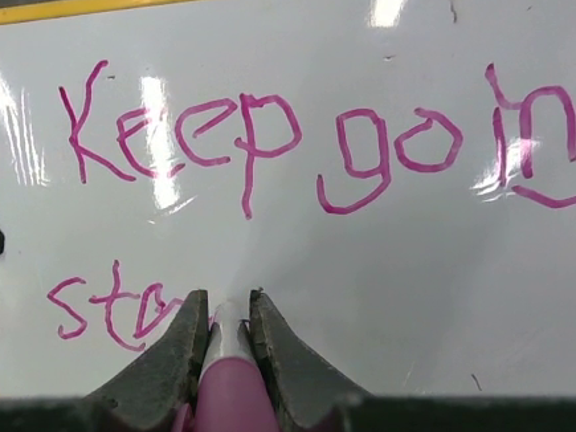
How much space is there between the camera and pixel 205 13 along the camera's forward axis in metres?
0.18

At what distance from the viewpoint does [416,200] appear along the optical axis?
18.5 centimetres

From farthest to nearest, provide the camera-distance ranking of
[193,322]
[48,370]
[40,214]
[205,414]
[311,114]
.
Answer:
[48,370], [40,214], [311,114], [193,322], [205,414]

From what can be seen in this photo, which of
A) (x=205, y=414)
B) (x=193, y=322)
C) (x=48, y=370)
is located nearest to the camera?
(x=205, y=414)

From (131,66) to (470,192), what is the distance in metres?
0.13

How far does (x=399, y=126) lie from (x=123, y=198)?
10.9 cm

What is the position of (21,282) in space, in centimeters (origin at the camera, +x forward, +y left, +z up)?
(22.6, 12.3, -3.1)

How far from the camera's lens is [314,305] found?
20.1 centimetres

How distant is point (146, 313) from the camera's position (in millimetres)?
218

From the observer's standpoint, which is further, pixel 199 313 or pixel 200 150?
pixel 200 150

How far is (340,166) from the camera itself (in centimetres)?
18.7

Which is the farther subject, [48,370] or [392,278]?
[48,370]

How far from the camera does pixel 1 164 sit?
0.696 feet

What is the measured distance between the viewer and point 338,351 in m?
0.20

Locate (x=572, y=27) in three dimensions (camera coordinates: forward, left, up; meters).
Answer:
(0.164, -0.084, 0.055)

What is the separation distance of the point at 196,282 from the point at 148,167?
0.165 ft

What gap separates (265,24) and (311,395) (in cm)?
13.7

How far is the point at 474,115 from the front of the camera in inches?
6.87

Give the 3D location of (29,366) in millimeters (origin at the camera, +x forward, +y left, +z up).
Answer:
(239, 127, -74)

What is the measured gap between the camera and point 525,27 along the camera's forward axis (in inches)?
6.52

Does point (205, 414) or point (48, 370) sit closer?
point (205, 414)

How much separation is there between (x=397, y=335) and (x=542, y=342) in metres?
0.05

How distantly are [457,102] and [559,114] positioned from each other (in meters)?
0.03
